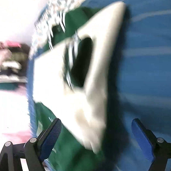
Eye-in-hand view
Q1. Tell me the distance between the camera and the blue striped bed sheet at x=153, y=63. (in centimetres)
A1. 10.7

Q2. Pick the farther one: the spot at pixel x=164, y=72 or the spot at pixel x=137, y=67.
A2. spot at pixel x=137, y=67

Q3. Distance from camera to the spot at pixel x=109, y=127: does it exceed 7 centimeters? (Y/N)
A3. Y.

